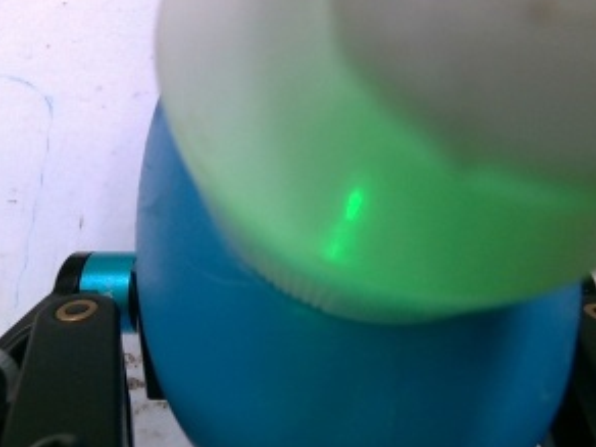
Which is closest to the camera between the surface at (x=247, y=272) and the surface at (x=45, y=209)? the surface at (x=247, y=272)
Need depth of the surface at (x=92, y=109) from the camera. 23.8 centimetres
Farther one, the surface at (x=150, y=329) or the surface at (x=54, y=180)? the surface at (x=54, y=180)
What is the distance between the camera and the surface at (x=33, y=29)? 25.4 centimetres
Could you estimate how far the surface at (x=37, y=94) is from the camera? 24.0 centimetres
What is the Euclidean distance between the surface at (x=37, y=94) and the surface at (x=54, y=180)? 5.5 centimetres
